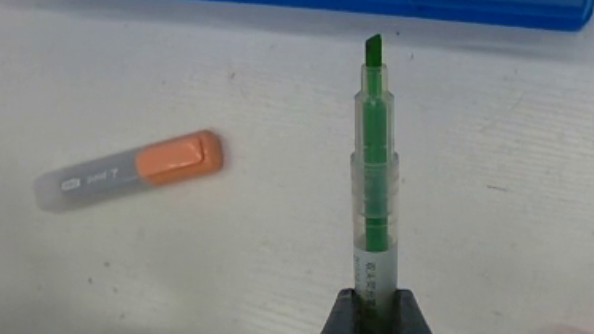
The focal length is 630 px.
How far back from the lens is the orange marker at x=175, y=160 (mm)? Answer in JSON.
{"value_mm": 338}
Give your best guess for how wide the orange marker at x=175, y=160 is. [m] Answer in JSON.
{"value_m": 0.021}
